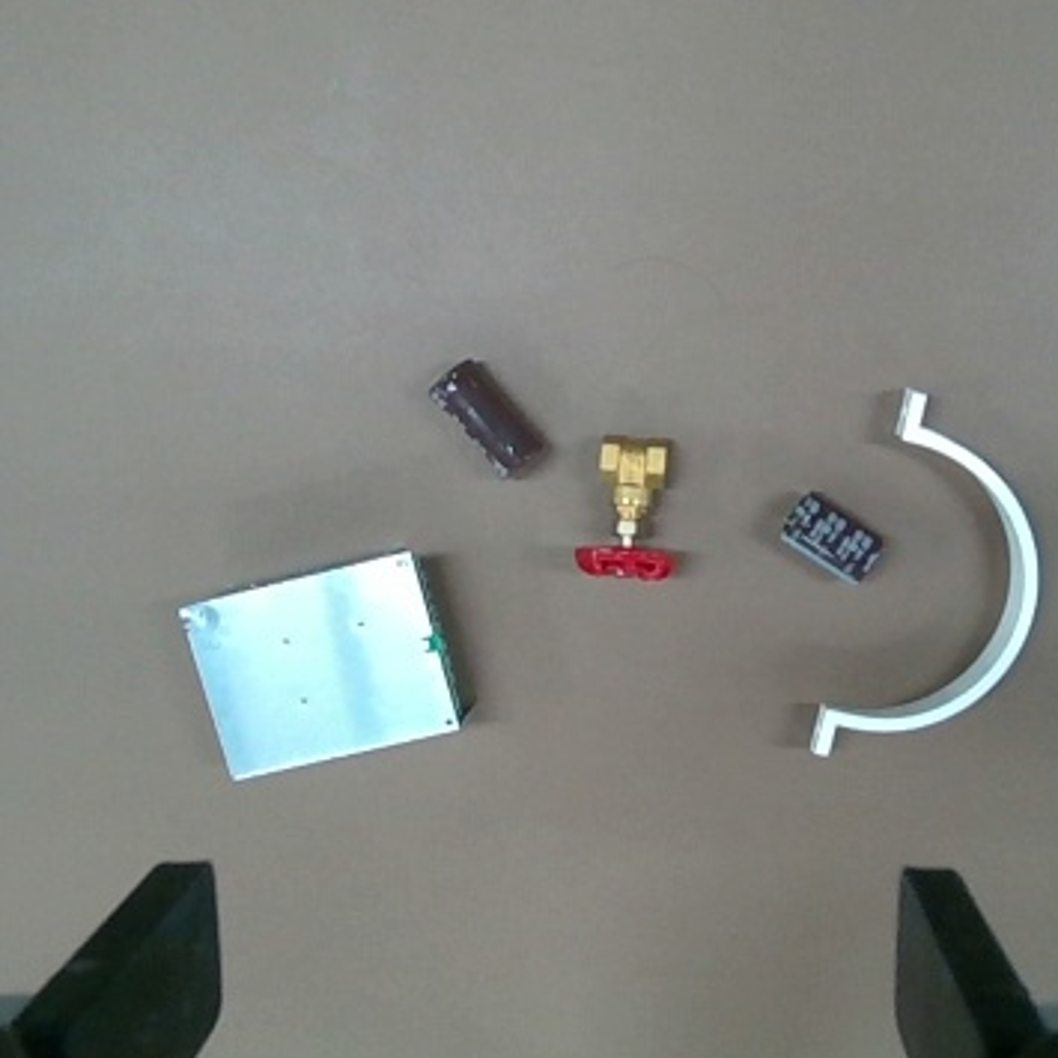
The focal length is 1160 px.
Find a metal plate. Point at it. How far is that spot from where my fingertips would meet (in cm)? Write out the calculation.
Where the fingertips would meet: at (556, 932), depth ~ 16.4 cm
Metal plate: at (326, 663), depth ~ 60.7 cm
Ahead = object depth - fingertip depth = 60.7 - 16.4 = 44.3 cm
Right of the fingertips ~ -14.9 cm
Down from the fingertips ~ 2.6 cm
Total distance = sqrt(ahead**2 + right**2 + down**2) = sqrt(44.3**2 + (-14.9)**2 + 2.6**2) = 46.8 cm
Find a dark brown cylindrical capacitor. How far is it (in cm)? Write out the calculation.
Position in the image: (463, 391)
Edges: (448, 371), (532, 463)
Apparent size = sqrt((532 - 448)**2 + (463 - 371)**2) = 125 px
Physical size ~ 6.5 cm
Depth = focal length * physical size / apparent size = 1160 * 6.5 / 125 = 60.3 cm
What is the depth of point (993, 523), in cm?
61.6
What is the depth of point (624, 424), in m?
0.621
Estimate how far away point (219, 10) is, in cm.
60.6
